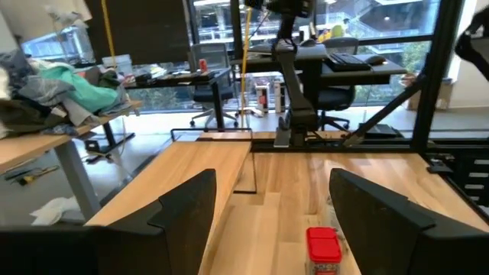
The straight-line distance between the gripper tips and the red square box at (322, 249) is 31.1 cm.
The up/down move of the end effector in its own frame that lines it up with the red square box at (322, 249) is 22.1 cm down.
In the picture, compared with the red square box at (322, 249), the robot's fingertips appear higher.
